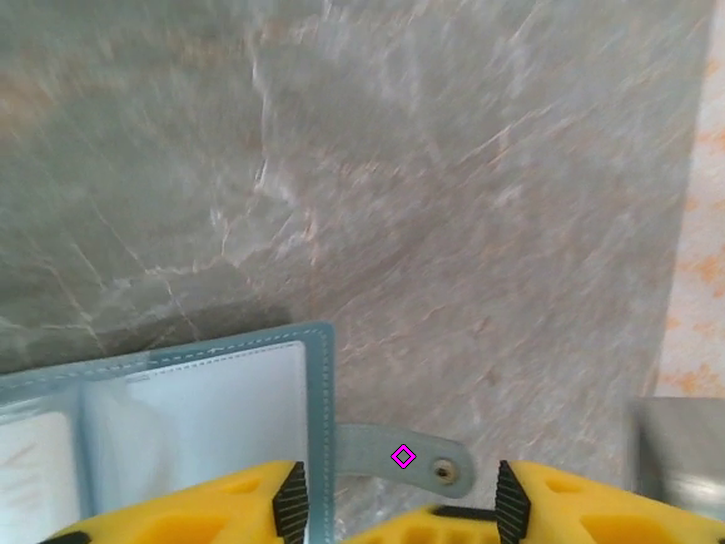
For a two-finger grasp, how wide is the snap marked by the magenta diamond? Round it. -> about 2cm
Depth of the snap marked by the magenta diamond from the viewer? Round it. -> about 19cm
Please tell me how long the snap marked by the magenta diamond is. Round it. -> about 5cm
